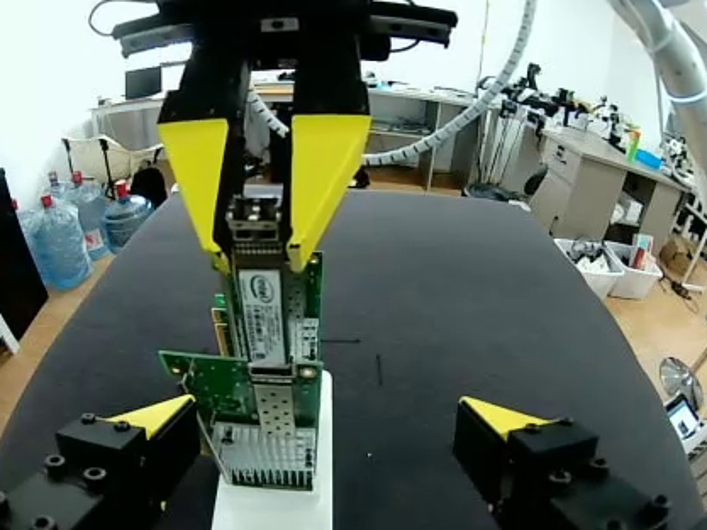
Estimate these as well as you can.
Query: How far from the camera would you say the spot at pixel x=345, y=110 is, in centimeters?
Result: 12.0
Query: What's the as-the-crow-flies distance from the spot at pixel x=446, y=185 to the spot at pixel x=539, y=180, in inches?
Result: 57.4
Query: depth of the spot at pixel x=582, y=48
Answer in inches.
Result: 86.5
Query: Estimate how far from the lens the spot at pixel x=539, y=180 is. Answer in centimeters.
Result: 140.0
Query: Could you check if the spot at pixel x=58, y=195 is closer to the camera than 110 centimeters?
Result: no
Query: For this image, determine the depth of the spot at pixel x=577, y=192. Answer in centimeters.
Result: 163.1
